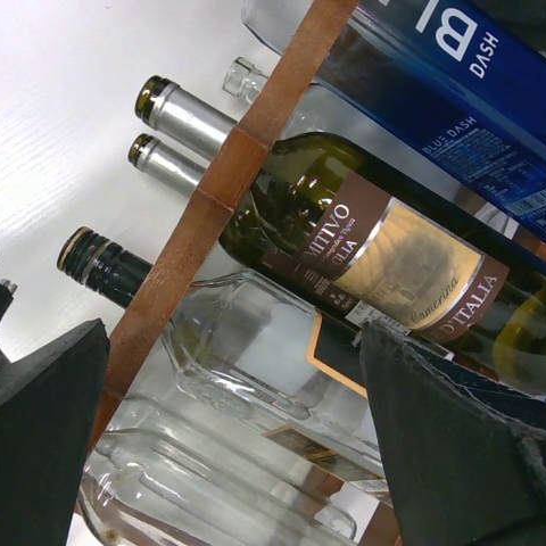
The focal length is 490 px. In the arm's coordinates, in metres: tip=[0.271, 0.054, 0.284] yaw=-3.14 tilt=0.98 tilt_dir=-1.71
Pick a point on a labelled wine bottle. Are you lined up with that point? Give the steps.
Labelled wine bottle: at (348, 216)
Going straight down, the gripper lands at: (187, 321)
Gap right in the picture ≈ 0.082 m
Gap up in the picture ≈ 0.056 m
Picture right, in the arm's axes = (cos(yaw), sin(yaw)) = (cos(-3.14), sin(-3.14)) = (-1.000, -0.002)
Picture up, in the arm's axes = (-sin(yaw), cos(yaw)) = (0.002, -1.000)
Move = gap right · picture right + gap up · picture up = 0.082 · (-1.000, -0.002) + 0.056 · (0.002, -1.000) = (-0.082, -0.056) m
Goal = tip + move = (0.271, 0.054) + (-0.082, -0.056) = (0.189, -0.002) m
Length of the move = √((-0.082)² + (-0.056)²) = 0.099 m
Lined up (within 0.02 m)? 0.099 ≥ 0.02, so no
